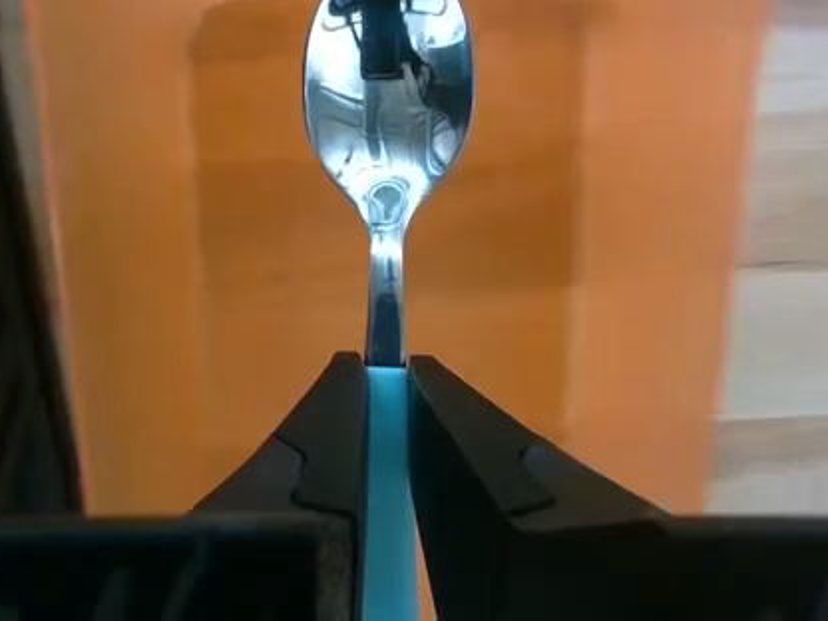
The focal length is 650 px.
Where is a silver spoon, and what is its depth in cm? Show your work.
Position in the image: (389, 82)
Edge pixels: (319, 155), (456, 155)
Span in pixels = 456 - 319 = 137 px
Real span ≈ 2.2 cm
Depth = focal length * real span / span in pixels = 650 * 2.2 / 137 = 10.4 cm
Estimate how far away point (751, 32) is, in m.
0.17
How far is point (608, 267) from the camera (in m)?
0.18
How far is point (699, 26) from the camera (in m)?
0.17
